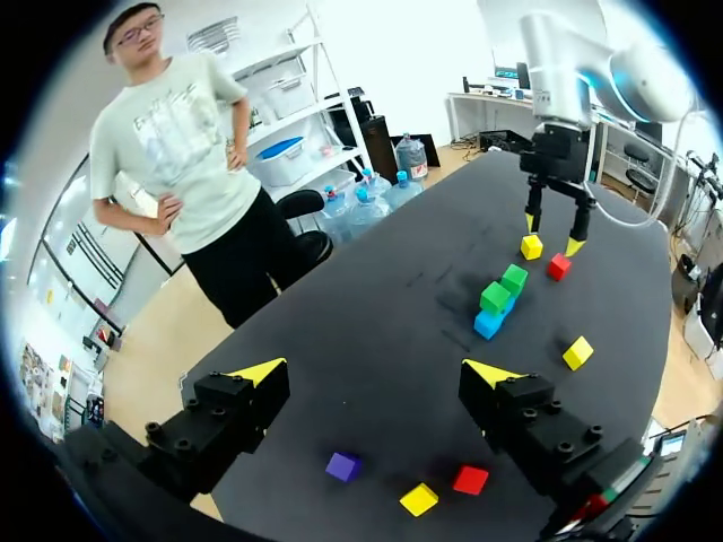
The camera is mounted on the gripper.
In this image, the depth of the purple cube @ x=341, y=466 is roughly 209 mm.
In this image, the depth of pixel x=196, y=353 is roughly 1414 mm.
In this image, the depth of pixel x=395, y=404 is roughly 276 mm.
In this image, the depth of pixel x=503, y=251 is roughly 391 mm.
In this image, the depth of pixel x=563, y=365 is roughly 232 mm.
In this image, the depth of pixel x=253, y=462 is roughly 244 mm.
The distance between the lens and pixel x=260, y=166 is 1275 mm.
